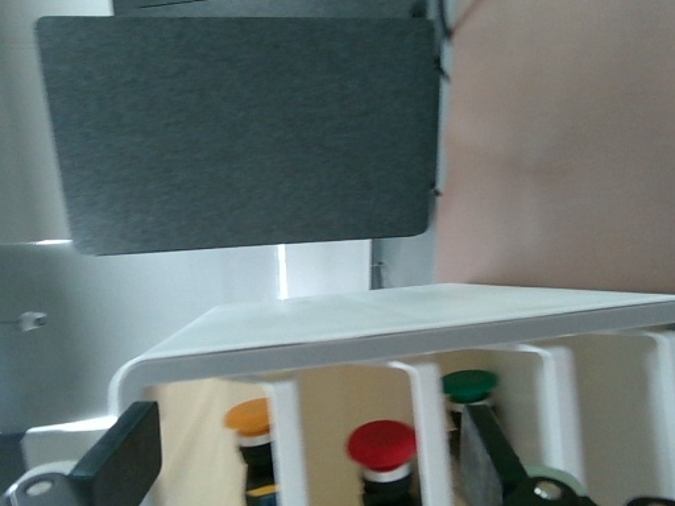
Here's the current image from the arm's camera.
Please verify whether the lens is less than 0.06 m from the surface at (127, 434).
=> no
Does the surface at (299, 363) sit beyond the 0.29 m mark from the camera?
=> no
What's the depth to the surface at (124, 417)? Tell me briefly.
=> From the lens, the surface at (124, 417) is about 0.139 m away.
